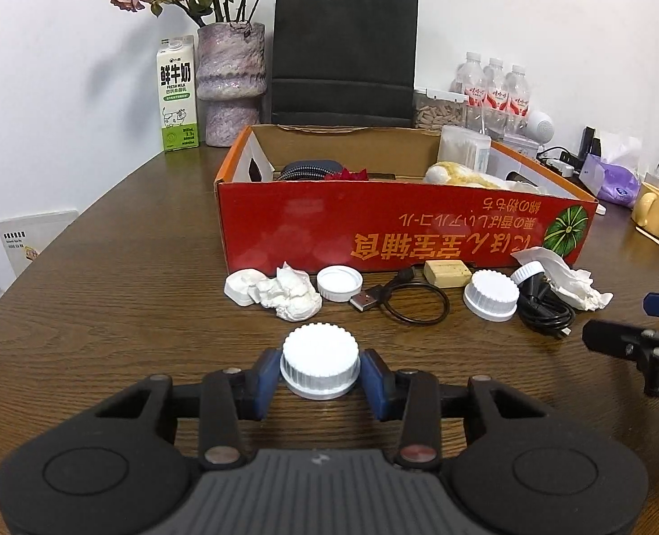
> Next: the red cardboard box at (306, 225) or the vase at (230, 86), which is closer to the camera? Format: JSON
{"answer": "red cardboard box"}
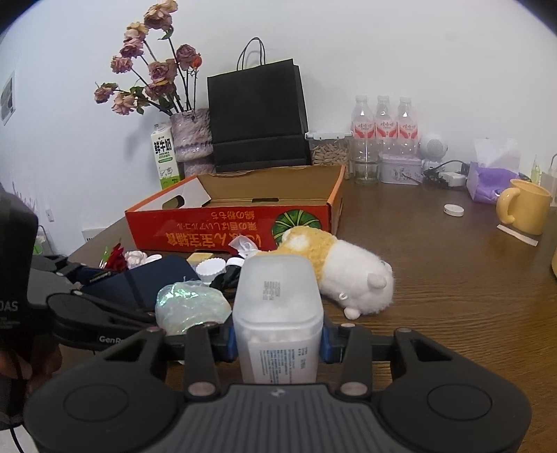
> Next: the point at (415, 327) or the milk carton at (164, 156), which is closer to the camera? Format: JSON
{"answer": "point at (415, 327)"}
